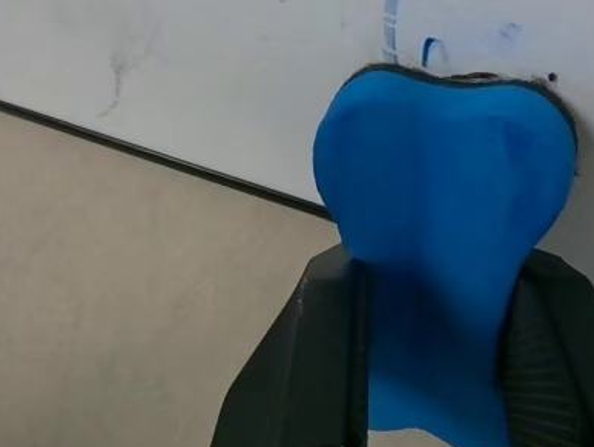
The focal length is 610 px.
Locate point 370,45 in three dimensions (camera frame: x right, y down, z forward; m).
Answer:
(0.012, -0.028, 0.093)

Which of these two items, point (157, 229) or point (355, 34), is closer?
point (355, 34)

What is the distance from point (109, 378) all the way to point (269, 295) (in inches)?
1.61

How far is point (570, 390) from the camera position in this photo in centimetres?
6.3

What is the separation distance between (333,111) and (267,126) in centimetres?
4.2

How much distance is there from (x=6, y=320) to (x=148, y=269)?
0.035 meters

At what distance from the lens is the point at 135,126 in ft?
0.462

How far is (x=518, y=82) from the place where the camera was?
0.261 ft

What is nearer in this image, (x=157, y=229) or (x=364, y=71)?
(x=364, y=71)

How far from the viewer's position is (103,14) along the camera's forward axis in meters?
0.116

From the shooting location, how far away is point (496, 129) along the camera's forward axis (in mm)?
73

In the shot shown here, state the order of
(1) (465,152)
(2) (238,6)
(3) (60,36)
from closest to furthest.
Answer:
(1) (465,152) → (2) (238,6) → (3) (60,36)

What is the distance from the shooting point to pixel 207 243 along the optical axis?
143 mm

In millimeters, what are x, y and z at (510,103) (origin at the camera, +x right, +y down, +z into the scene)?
(27, -15, 73)

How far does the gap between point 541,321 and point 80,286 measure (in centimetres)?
11.1

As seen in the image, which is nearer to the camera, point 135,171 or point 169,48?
point 169,48

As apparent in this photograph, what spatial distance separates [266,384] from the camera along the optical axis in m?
0.069

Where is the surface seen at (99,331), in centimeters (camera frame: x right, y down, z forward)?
(-4.5, 2.5, 14.5)

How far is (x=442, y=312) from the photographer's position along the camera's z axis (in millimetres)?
85

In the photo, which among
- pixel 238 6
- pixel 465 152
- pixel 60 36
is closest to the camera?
pixel 465 152

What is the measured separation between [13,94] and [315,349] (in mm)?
116

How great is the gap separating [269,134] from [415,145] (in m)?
0.050

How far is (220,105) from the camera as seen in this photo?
122 millimetres
